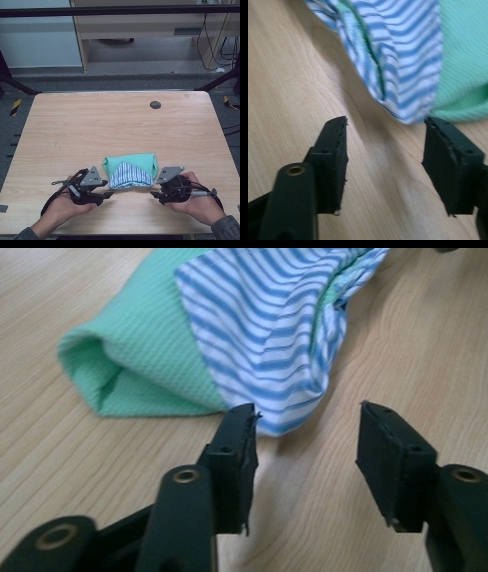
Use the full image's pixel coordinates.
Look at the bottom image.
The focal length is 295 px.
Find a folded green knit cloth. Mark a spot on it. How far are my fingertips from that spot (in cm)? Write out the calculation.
Where the fingertips would meet: at (304, 427), depth ≈ 11.2 cm
Folded green knit cloth: at (137, 349), depth ≈ 12.8 cm
Ahead = object depth − fingertip depth = 12.8 − 11.2 = 1.6 cm
Right of the fingertips ≈ -7.1 cm
Down from the fingertips ≈ -3.3 cm
Straight-line distance = √(ahead² + right² + down²) = √(1.6² + (-7.1)² + (-3.3)²) = 8.0 cm
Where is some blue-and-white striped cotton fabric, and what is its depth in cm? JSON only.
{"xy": [262, 323], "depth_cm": 16.0}
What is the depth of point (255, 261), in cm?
16.6
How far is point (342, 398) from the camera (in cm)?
15.1
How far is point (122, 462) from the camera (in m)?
0.136
